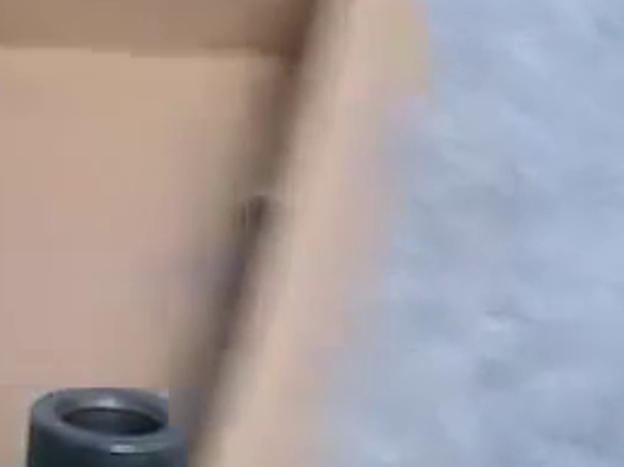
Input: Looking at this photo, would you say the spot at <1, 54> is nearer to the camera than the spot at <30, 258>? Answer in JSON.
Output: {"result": false}
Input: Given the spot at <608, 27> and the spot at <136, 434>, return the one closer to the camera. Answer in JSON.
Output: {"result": "spot at <136, 434>"}
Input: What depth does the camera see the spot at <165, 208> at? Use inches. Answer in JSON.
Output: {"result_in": 11.1}
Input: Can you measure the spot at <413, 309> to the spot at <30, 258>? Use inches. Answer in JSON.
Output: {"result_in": 4.0}
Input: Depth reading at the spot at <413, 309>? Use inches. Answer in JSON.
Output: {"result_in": 10.0}
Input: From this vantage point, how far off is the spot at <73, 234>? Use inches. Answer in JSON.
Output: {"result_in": 11.2}
